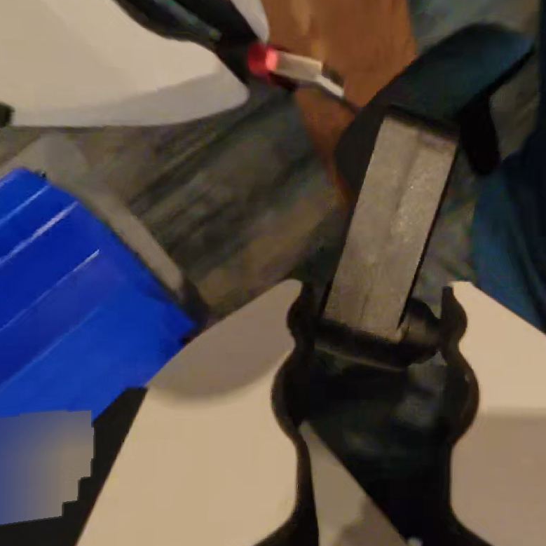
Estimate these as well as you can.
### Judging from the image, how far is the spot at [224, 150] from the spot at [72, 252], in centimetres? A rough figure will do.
roughly 151 centimetres

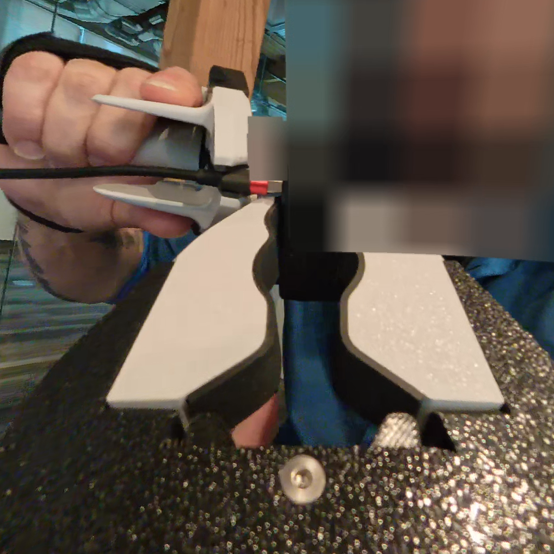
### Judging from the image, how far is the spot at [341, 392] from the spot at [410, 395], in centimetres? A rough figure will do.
roughly 2 centimetres

